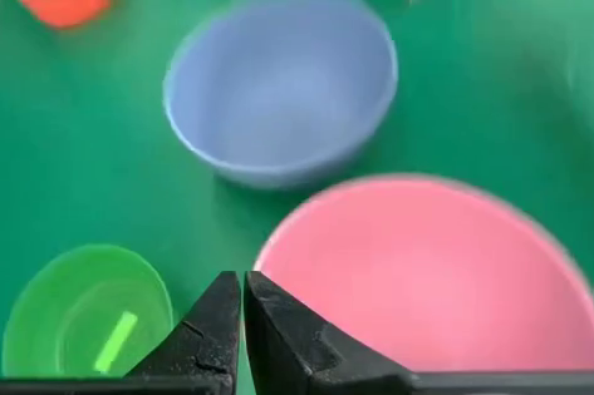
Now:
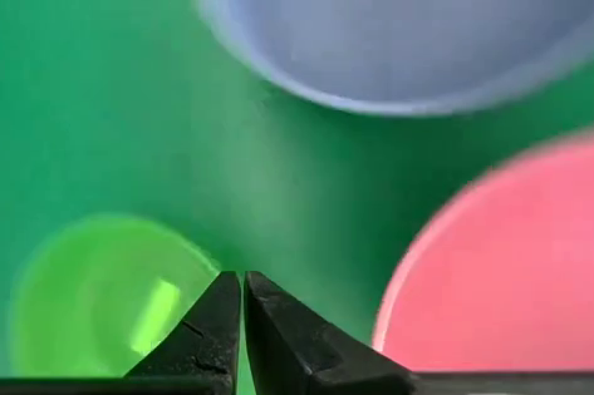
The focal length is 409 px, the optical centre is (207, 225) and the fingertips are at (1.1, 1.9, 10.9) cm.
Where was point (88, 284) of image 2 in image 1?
[68, 310]
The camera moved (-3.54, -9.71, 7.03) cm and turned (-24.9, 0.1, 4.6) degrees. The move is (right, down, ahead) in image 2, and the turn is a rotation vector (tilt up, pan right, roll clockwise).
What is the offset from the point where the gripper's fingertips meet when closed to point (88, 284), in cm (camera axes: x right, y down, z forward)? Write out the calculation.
Match in image 1: (68, 310)
Lens distortion: small
Without the rotation = (68, 310) rotated by (24.9, -0.1, -4.6) degrees = (67, 141)
Parallax in y = 141 − 284 = -143 px
Pixels from centre = 141 − 225 = -84 px
Depth = (focal length × move down − pixels from centre × move ahead) / parallax = (409 × (-9.71) − (-84) × 7.03) / (-143) = (-3971.39 − (-590.52)) / (-143) = -3380.87 / (-143) = 23.6 cm
Right of the camera = (x − centre x) × depth / focal length = (88 − 207) × 23.6 / 409 = -6.9 cm
Down from the camera = (y − centre y) × depth / focal length = (284 − 225) × 23.6 / 409 = 3.4 cm
From the fingertips = (right, down, depth) − fingertips = (-6.9, 3.4, 23.6) − (1.1, 1.9, 10.9) = (-8.0, 1.5, 12.7) cm
Between the fingers? no
